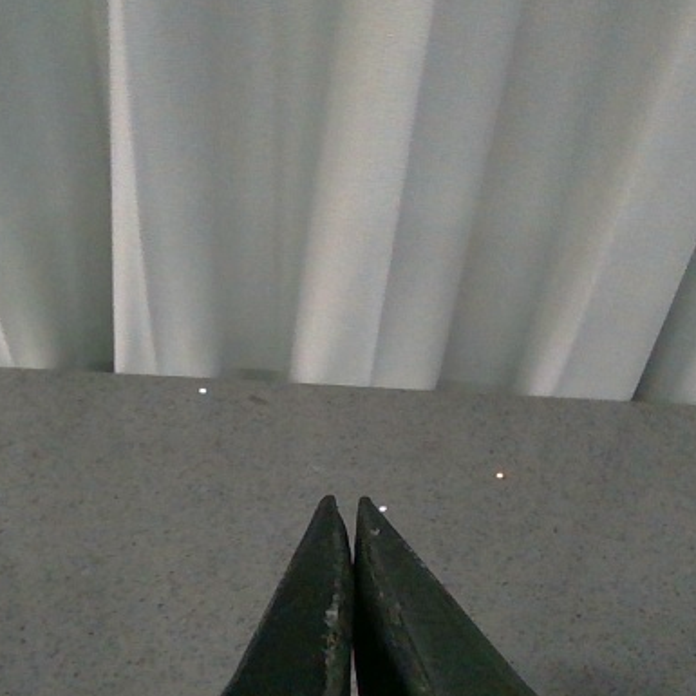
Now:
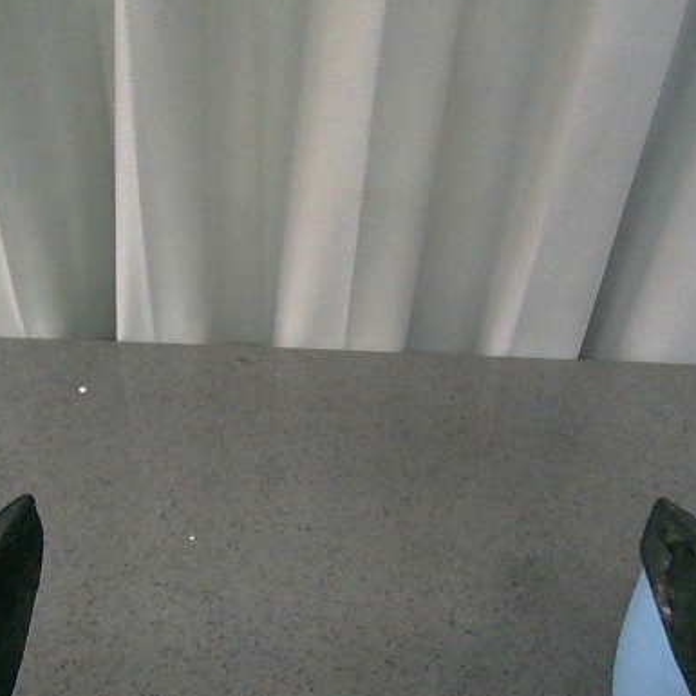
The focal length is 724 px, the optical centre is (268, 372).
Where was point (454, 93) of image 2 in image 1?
[508, 103]
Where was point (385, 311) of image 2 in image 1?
[417, 346]
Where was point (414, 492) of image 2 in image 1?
[451, 577]
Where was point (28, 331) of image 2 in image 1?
[15, 361]
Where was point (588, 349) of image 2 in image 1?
[644, 389]
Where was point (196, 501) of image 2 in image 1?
[199, 587]
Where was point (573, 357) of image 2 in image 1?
[627, 398]
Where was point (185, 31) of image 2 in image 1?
[192, 29]
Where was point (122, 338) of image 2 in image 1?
[120, 370]
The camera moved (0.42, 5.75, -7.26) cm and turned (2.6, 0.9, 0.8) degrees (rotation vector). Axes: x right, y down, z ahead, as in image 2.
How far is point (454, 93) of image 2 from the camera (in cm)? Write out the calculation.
Same point in image 1: (508, 103)
Lens distortion: small
With the camera's turn undone = (508, 103) rotated by (-2.6, -0.9, -0.8) degrees = (488, 138)
Parallax in y = 138 - 93 = 45 px
Pixels from centre = 138 - 372 = -234 px
Depth = (focal length * move down - pixels from centre * move ahead) / parallax = (724 * 5.75 - (-234) * (-7.26)) / 45 = (4163 - 1698.84) / 45 = 2464.16 / 45 = 54.8 cm
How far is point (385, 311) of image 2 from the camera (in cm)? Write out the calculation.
Same point in image 1: (417, 346)
Lens distortion: small
With the camera's turn undone = (417, 346) rotated by (-2.6, -0.9, -0.8) degrees = (405, 377)
Parallax in y = 377 - 311 = 66 px
Pixels from centre = 377 - 372 = 5 px
Depth = (focal length * move down - pixels from centre * move ahead) / parallax = (724 * 5.75 - 5 * (-7.26)) / 66 = (4163 - (-36.3)) / 66 = 4199.3 / 66 = 63.6 cm
